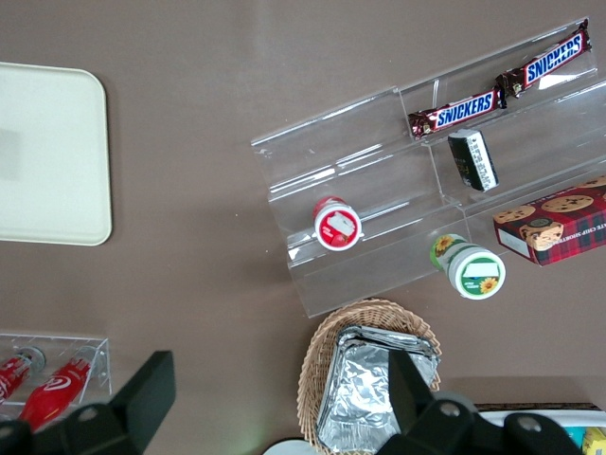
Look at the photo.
Where along the depth axis is the red tartan box, counting from the camera? -> 381 mm
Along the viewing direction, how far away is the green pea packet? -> not visible
